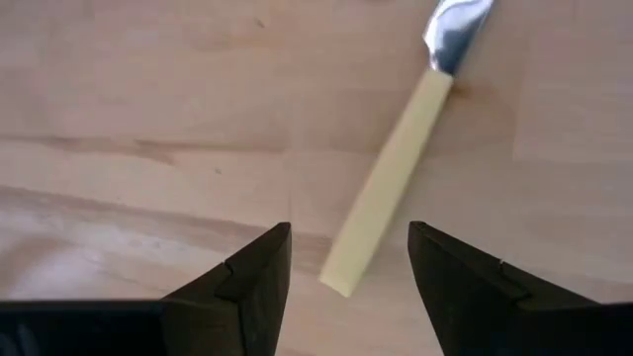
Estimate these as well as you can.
<question>How much distance separates the camera from the pale yellow handle @ column 388, row 203?</question>
<answer>0.13 m</answer>
<question>hey which is further back, the surface at column 190, row 77 or the surface at column 91, row 72</question>
<answer>The surface at column 91, row 72</answer>
<question>Tell me the distance between the camera and the surface at column 357, row 247.</question>
<answer>0.14 m</answer>
<question>Of the surface at column 496, row 114 and the surface at column 45, row 111, which lies nearer to the camera?</question>
<answer>The surface at column 496, row 114</answer>
<question>Distance of the surface at column 186, row 189 from the lens?</question>
<answer>0.19 m</answer>
<question>what depth is the surface at column 570, row 250 at</question>
<answer>0.12 m</answer>
<question>Distance of the surface at column 357, row 247 relative to the pale yellow handle @ column 388, row 203?</question>
<answer>0.03 m</answer>
<question>what's the real distance the surface at column 570, row 250 to the surface at column 190, row 77</question>
<answer>0.18 m</answer>
